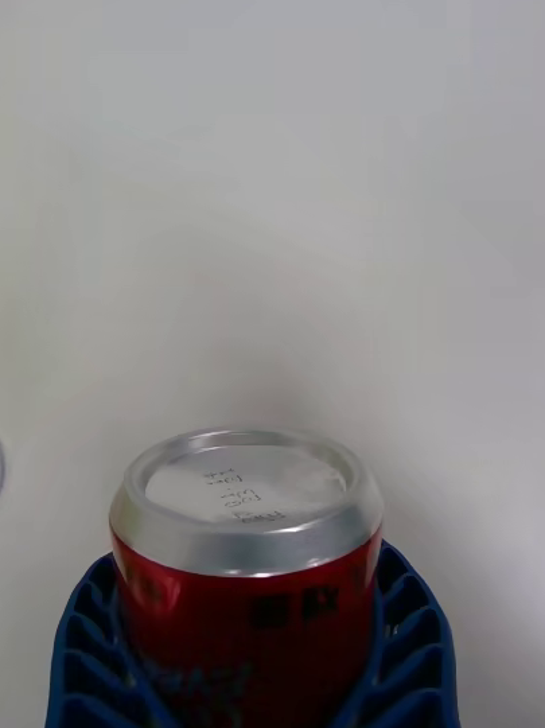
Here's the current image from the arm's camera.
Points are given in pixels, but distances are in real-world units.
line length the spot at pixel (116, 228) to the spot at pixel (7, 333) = 82 millimeters
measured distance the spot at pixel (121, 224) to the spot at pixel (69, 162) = 56 millimeters
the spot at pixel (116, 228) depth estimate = 275 millimeters
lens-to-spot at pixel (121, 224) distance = 275 millimeters
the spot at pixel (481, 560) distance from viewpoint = 201 millimeters
